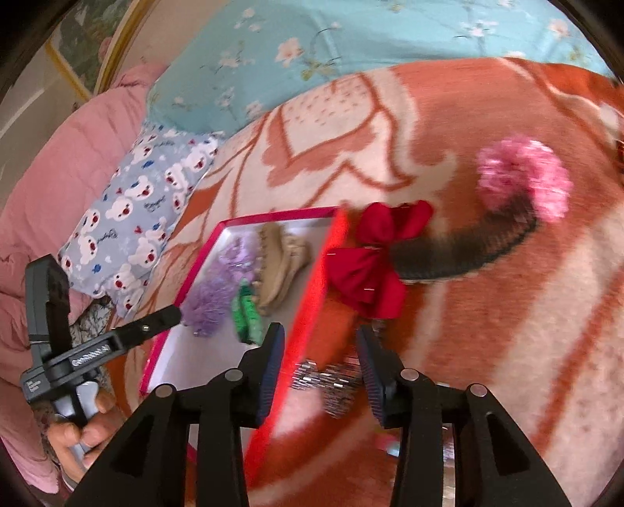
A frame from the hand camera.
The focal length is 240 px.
Depth reading at the point at (239, 250)?
293 mm

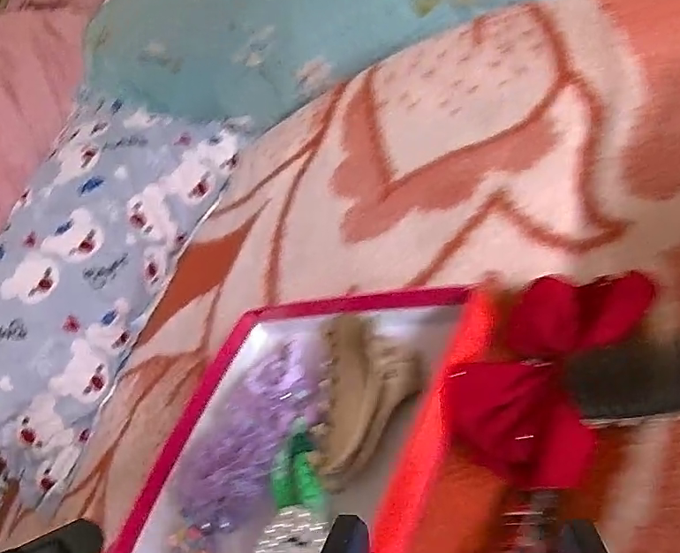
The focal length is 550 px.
Depth reading at the point at (236, 534)?
296 mm

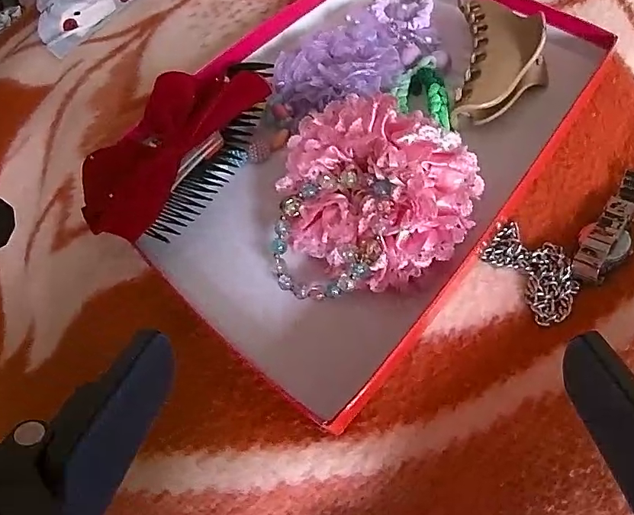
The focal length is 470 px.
Depth reading at the point at (517, 259)?
221 mm

